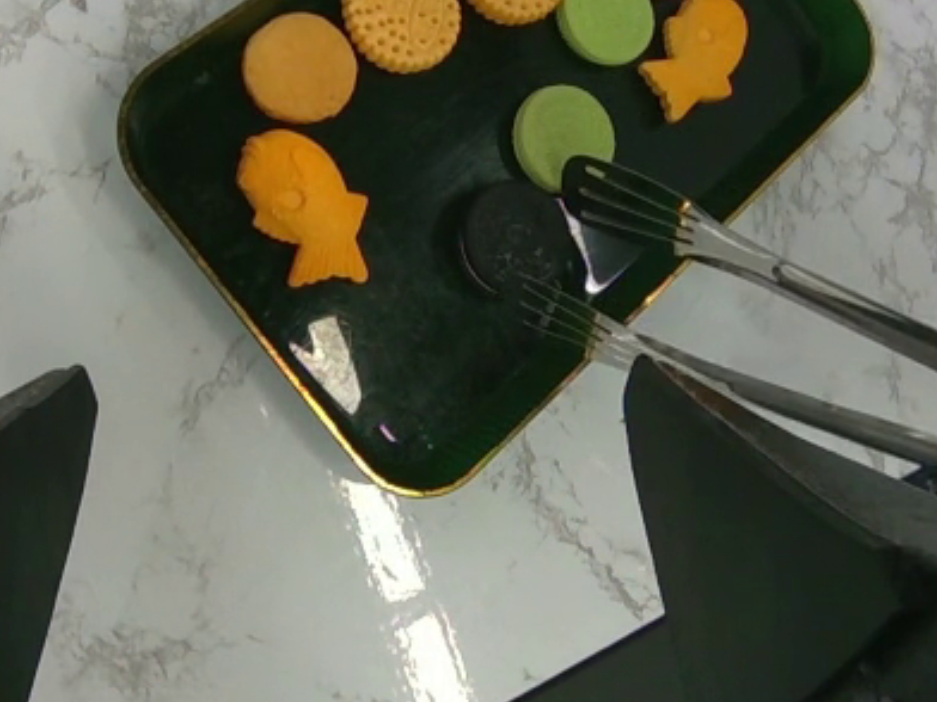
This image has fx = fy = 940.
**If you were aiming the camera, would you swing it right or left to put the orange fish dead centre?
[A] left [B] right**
A

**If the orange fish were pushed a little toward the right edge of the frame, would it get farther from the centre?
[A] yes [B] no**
B

